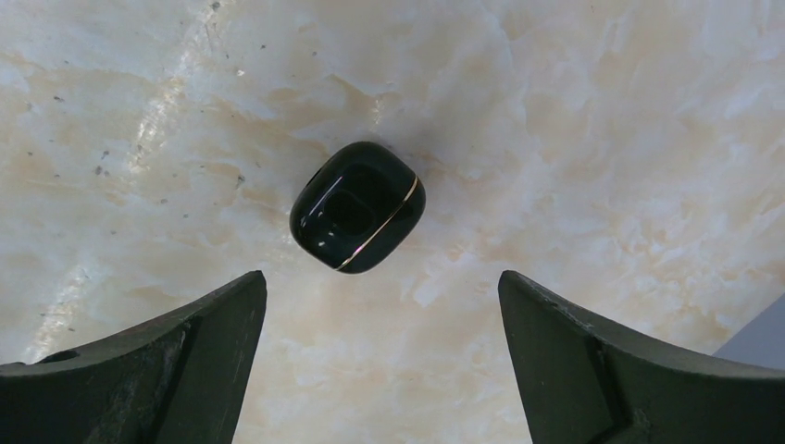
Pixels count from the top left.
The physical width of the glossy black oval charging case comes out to 52 mm.
